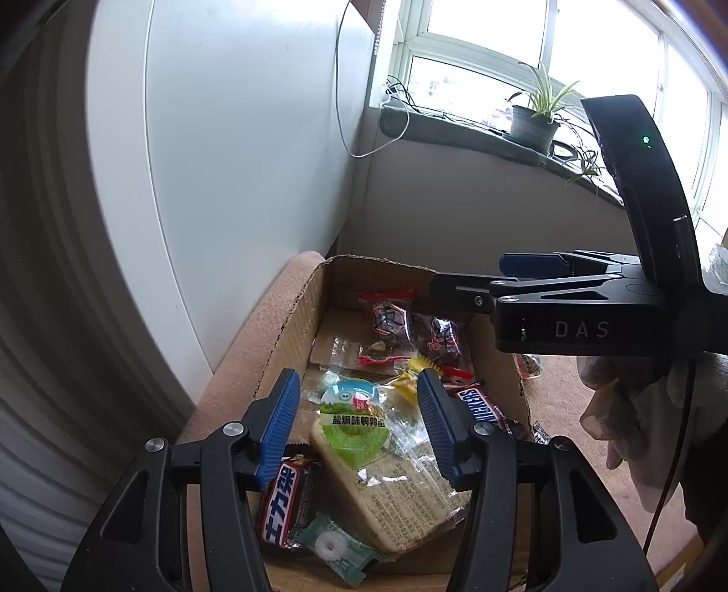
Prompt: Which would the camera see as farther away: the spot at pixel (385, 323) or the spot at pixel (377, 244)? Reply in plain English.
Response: The spot at pixel (377, 244) is further away.

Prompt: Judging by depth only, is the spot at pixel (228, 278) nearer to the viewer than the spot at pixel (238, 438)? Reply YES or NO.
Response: NO

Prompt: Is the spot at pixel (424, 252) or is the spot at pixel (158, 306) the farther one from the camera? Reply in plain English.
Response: The spot at pixel (424, 252) sits farther back.

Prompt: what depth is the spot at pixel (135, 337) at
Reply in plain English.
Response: Roughly 13.7 cm.

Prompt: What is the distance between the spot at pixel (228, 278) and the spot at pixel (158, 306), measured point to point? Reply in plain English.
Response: It comes to 9.7 cm.

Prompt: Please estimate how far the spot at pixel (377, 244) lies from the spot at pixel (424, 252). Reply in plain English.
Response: roughly 13.6 cm

